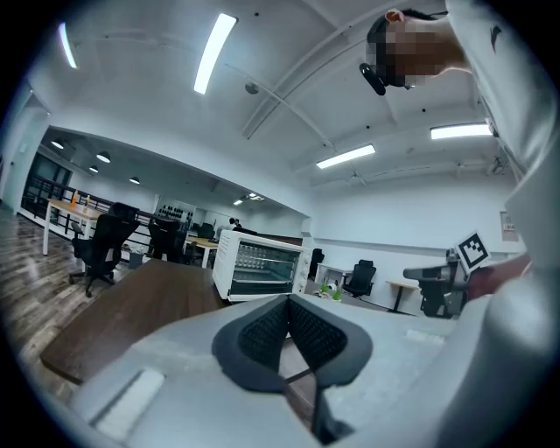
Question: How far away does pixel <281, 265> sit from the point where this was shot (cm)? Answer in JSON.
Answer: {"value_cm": 72.4}

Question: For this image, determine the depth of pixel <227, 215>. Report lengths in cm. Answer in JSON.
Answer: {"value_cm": 451.8}

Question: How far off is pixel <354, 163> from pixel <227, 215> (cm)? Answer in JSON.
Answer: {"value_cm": 423.5}

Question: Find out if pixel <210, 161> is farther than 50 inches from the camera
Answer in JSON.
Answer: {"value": true}

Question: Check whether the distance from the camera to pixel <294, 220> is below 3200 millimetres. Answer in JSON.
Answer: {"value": false}

